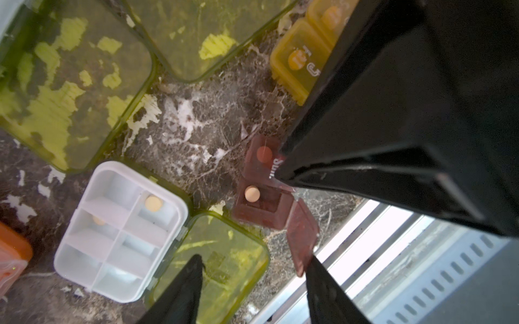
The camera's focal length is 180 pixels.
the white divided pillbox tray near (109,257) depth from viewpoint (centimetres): 12.5
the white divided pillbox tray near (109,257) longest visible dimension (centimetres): 9.2
